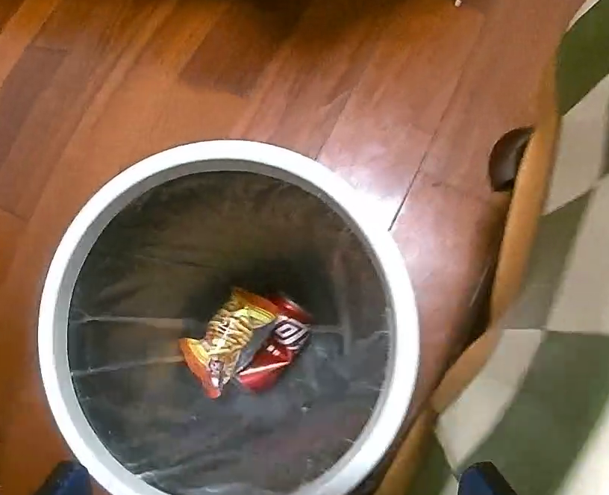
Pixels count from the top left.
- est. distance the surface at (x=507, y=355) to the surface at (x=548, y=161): 14.1 centimeters
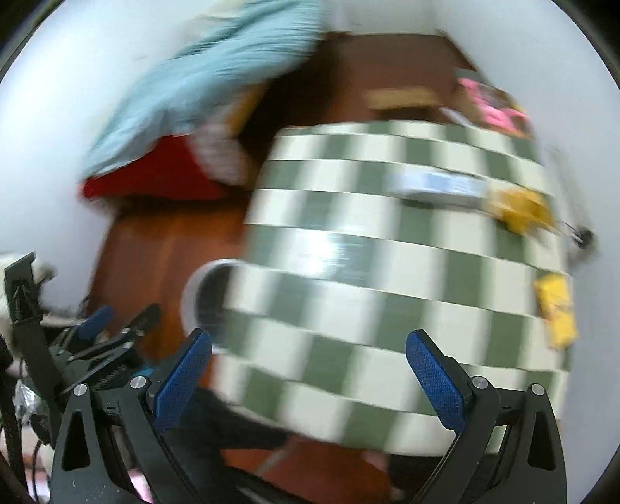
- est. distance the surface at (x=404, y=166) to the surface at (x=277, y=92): 147.3 centimeters
